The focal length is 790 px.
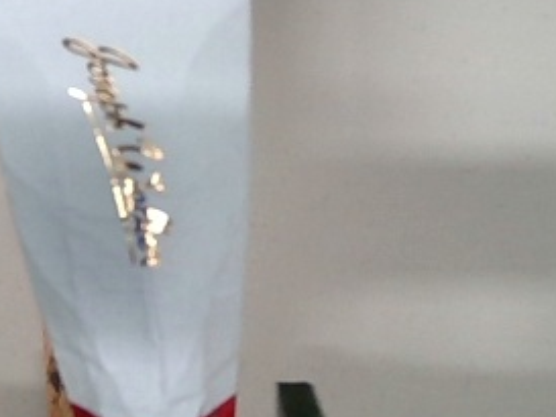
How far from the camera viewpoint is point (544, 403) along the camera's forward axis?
21.3 cm

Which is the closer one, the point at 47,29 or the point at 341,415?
the point at 47,29

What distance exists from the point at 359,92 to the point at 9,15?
0.359 ft

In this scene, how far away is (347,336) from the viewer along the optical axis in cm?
20.3

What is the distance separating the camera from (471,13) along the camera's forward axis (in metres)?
0.192

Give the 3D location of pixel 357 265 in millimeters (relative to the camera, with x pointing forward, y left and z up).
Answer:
(200, -19, -14)

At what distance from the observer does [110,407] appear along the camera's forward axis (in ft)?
0.341

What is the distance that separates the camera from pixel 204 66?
0.329 feet

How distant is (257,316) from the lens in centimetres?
19.9

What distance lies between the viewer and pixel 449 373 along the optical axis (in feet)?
0.682

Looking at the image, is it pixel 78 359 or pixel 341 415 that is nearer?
pixel 78 359

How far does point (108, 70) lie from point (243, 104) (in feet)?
0.061

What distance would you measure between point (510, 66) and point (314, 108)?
0.048 metres

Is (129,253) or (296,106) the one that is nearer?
(129,253)

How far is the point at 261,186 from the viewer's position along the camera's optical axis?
193 mm

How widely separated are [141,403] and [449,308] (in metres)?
0.118

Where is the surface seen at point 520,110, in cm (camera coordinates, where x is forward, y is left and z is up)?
(19.8, -5.8, 2.4)

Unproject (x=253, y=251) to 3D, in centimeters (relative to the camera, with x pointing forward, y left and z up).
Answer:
(19.6, 0.6, -1.0)

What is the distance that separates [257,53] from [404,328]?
0.077 meters

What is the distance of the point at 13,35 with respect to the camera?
0.097 m

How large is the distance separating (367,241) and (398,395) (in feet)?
0.134
